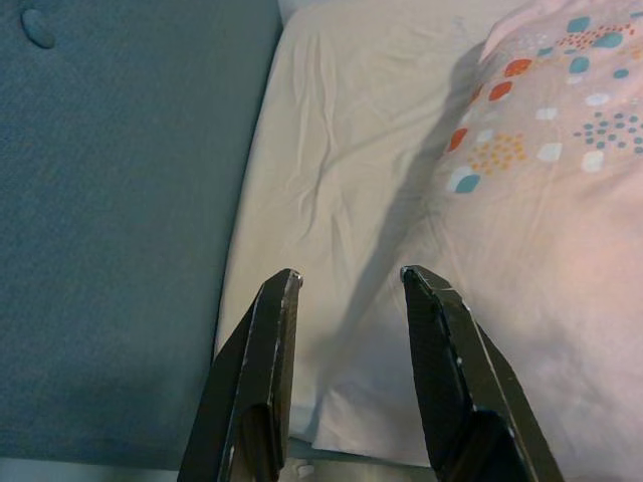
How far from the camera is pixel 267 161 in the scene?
0.64 meters

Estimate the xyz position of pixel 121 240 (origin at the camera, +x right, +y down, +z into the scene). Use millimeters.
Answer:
(-157, -1, 315)

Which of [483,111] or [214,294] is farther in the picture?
[214,294]

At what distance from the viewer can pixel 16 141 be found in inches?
8.73

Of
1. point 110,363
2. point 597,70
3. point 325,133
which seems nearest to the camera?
point 110,363

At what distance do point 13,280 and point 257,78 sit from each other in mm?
565

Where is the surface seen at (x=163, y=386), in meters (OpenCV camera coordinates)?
(-0.153, 0.136, 0.386)

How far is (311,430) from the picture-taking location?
414 mm

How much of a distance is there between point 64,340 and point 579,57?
527mm

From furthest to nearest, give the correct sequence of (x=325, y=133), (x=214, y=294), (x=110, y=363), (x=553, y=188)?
(x=325, y=133) > (x=214, y=294) > (x=553, y=188) > (x=110, y=363)

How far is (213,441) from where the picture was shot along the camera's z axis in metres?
0.06

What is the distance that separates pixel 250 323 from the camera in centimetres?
8.4

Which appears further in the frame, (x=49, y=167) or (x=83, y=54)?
(x=83, y=54)

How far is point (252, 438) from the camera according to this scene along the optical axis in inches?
2.81

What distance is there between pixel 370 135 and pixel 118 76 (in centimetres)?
40.9

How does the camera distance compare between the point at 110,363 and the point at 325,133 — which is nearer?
the point at 110,363

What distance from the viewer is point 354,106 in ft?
2.26

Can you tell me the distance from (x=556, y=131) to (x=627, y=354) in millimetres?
205

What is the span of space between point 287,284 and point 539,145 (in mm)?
359

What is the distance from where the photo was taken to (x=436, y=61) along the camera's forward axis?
0.72m

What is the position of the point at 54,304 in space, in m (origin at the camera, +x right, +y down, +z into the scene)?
(-0.166, 0.039, 0.250)

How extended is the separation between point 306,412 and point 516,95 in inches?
15.59

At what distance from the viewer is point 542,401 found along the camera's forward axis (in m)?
0.29
